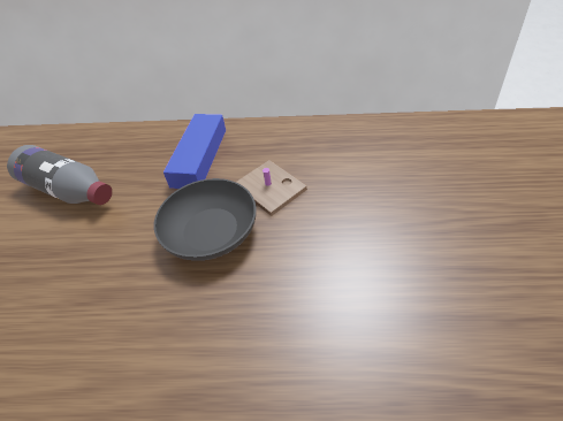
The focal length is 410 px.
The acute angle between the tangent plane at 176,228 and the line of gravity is 61 degrees.
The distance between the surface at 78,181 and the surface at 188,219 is 0.16 m.
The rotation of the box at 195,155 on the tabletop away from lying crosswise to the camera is 80 degrees.
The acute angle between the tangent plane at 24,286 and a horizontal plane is 0 degrees.
